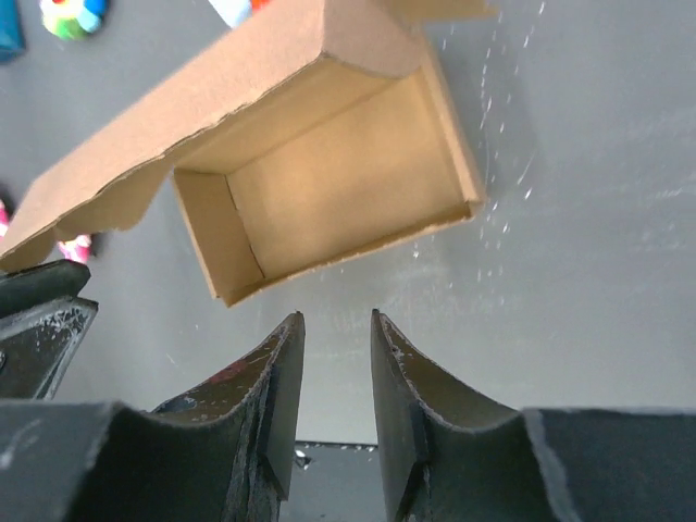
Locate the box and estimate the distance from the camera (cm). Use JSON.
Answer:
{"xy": [327, 186], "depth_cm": 29.3}

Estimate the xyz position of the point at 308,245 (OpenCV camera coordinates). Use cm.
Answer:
(-2.8, -1.4, 30.7)

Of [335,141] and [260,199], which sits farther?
[260,199]

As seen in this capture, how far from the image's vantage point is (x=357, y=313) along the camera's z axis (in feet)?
0.99

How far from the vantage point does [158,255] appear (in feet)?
1.24

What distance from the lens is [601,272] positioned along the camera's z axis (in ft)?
0.76

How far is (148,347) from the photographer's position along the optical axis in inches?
15.96

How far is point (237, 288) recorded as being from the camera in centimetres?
30.2

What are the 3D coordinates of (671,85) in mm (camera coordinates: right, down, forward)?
(157, -87, 205)

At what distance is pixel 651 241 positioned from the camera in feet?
0.72

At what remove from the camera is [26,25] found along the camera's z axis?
0.40 metres

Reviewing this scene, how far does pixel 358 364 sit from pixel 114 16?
349 mm

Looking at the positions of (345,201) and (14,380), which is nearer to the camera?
(14,380)

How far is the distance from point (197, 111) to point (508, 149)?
17.6 cm

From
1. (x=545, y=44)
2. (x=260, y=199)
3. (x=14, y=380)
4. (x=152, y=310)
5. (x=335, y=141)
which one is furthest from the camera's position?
(x=152, y=310)

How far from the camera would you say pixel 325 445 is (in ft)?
1.09

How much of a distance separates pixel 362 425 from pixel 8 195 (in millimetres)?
458

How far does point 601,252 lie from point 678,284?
0.125 ft
